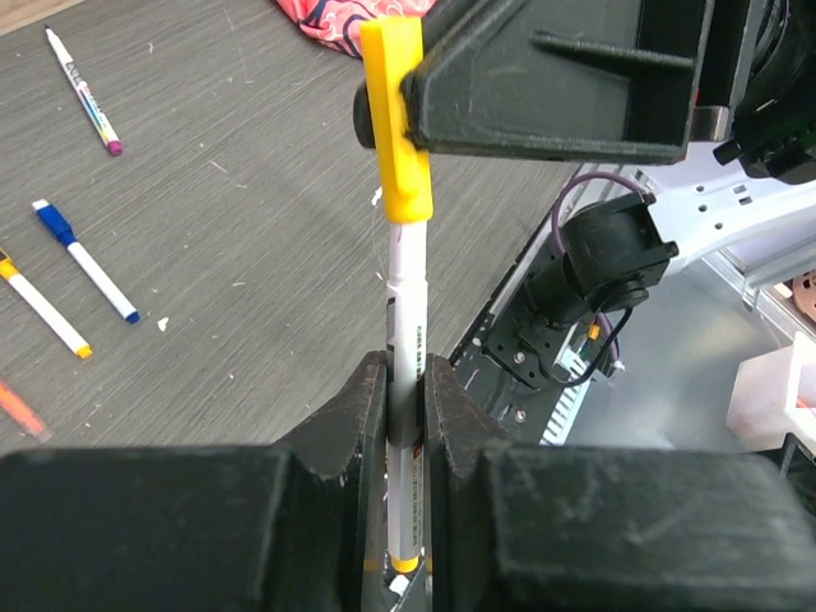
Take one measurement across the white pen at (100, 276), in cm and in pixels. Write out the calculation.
Actual span ≈ 11.3 cm
Opposite edges: (37, 200), (137, 320)
Apparent span = √((137 − 37)² + (320 − 200)²) = 156 px
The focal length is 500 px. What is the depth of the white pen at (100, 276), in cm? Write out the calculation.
Distance = focal length × actual span / apparent span = 500 × 11.3 / 156 = 36.2 cm
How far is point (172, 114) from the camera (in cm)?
43.8
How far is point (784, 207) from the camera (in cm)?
37.2
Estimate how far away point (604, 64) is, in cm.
12.1
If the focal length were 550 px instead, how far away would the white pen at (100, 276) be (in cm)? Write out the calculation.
Distance = focal length × actual span / apparent span = 550 × 11.3 / 156 = 39.8 cm
